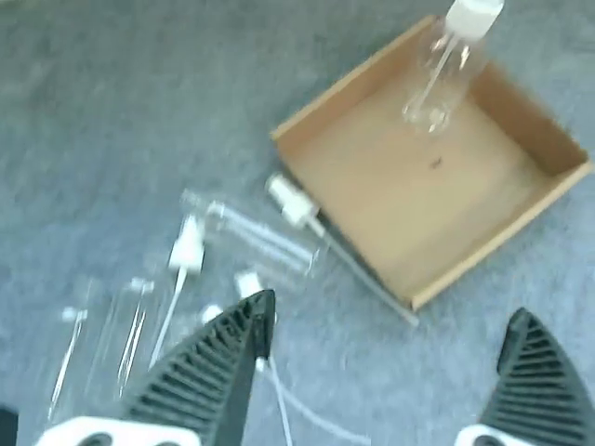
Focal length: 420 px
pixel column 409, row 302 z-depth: 26 centimeters
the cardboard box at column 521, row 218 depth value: 26 centimeters
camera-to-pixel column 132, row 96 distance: 36 centimeters
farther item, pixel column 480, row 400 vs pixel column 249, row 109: pixel column 249, row 109
